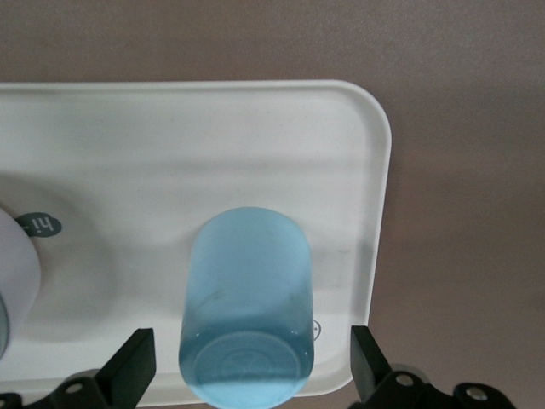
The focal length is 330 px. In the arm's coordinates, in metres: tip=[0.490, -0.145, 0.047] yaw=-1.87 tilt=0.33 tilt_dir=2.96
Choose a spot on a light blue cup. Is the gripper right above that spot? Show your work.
Light blue cup: at (244, 302)
Spot straight below the gripper: (254, 333)
Offset right in the picture ~ -0.001 m
Offset up in the picture ~ 0.038 m
Picture right, in the arm's axes = (cos(yaw), sin(yaw)) = (cos(-1.87), sin(-1.87)) = (-0.295, -0.956)
Picture up, in the arm's axes = (-sin(yaw), cos(yaw)) = (0.956, -0.295)
Move = offset right * picture right + offset up * picture up = -0.001 * (-0.295, -0.956) + 0.038 * (0.956, -0.295) = (0.037, -0.010) m
Goal = tip + move = (0.490, -0.145) + (0.037, -0.010) = (0.527, -0.155) m
Distance to move = sqrt(0.037**2 + (-0.010)**2) = 0.038 m
Lined up (within 0.02 m)? 0.038 >= 0.02, so no
